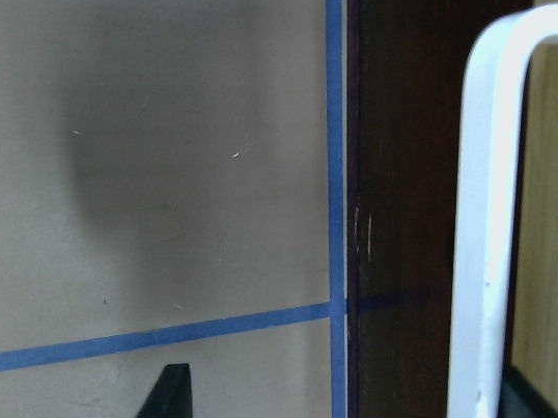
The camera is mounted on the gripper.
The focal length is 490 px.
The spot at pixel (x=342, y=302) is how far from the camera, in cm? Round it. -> 30 centimeters
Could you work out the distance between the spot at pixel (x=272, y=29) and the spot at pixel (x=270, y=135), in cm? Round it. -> 6 centimeters
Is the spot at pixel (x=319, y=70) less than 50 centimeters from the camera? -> Yep
